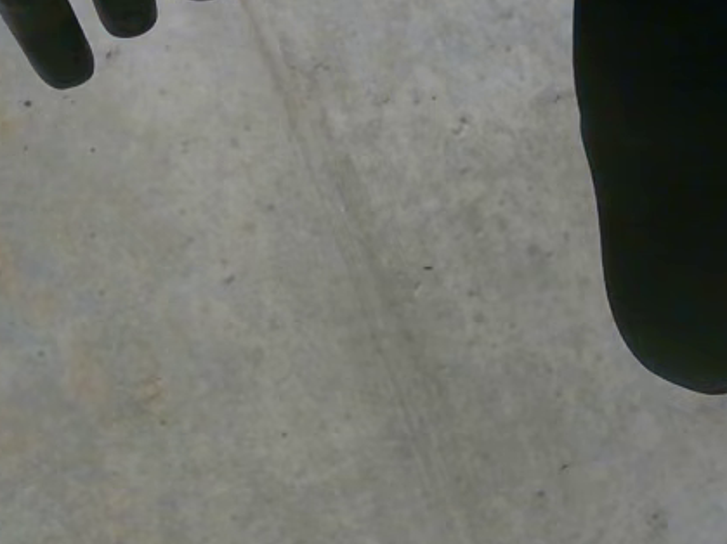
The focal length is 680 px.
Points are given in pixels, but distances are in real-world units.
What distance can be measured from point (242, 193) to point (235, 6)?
0.738 feet

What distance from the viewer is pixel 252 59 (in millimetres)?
764

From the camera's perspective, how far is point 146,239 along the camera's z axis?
70.9 cm

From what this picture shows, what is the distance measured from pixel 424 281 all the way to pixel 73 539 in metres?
0.440

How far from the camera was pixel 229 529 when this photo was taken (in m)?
0.682

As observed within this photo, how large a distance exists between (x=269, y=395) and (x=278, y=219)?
18.9 centimetres

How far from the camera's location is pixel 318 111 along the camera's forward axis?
0.769 m

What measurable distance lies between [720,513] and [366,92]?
2.052 ft

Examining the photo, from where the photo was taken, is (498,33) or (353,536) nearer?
(353,536)

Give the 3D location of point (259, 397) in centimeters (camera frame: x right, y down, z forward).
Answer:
(-10.9, 13.0, 70.8)

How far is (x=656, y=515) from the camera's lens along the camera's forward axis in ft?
2.540

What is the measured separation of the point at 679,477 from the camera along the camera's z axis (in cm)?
78.7

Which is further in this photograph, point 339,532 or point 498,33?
point 498,33

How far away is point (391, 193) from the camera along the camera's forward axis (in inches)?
30.37

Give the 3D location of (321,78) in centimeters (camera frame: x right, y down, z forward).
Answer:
(-4.9, -22.4, 77.6)

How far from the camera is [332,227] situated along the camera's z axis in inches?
29.59

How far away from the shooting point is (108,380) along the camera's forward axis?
681 mm

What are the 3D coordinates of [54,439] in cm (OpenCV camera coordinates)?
(-30.4, 16.5, 66.2)

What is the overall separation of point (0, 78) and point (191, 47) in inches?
8.11

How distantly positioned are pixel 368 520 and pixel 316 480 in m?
0.068
